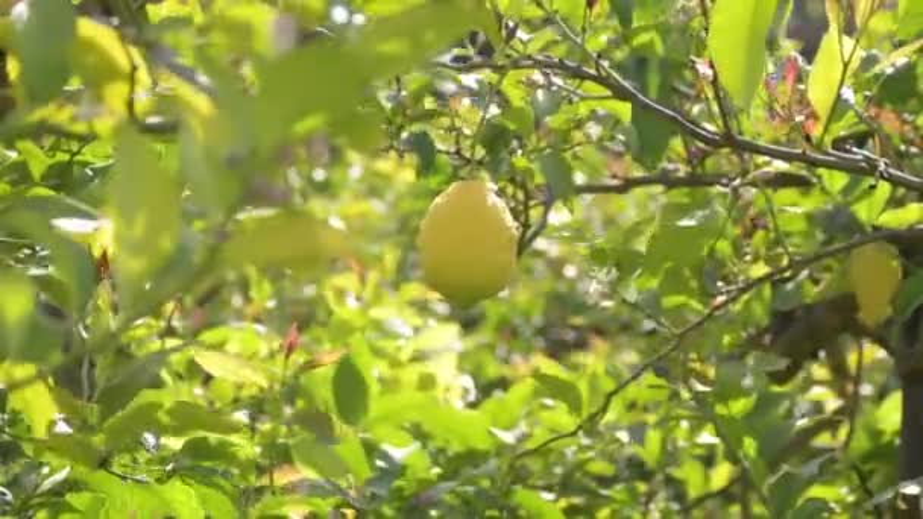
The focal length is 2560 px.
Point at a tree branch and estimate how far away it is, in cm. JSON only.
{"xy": [699, 182], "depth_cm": 222.6}
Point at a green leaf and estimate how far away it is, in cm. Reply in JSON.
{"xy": [141, 217], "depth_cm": 113.2}
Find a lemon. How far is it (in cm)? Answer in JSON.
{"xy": [468, 243], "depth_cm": 176.0}
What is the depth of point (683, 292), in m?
2.095
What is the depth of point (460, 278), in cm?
174.9
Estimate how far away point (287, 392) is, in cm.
211.2
